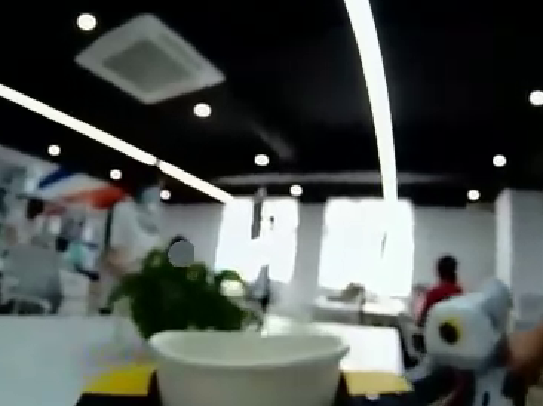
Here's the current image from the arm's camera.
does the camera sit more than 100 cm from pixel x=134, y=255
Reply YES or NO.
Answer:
YES.
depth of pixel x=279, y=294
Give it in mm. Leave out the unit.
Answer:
5332
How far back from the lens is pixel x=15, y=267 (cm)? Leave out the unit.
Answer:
181.4
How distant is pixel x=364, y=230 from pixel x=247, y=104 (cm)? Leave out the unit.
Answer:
305.6
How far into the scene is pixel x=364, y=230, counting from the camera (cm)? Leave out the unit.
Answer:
526.6
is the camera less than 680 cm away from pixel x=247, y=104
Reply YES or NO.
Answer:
YES.
